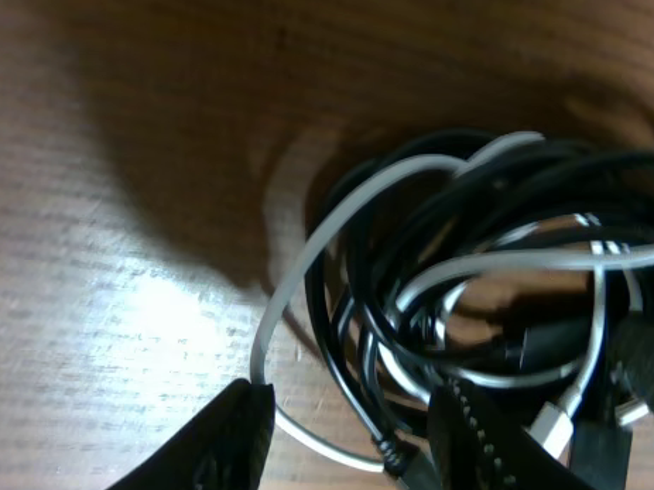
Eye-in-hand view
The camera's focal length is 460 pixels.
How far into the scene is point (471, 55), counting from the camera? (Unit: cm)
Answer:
around 9.9 cm
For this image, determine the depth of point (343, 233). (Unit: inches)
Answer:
around 4.3 in
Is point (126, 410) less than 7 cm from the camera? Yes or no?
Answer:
no
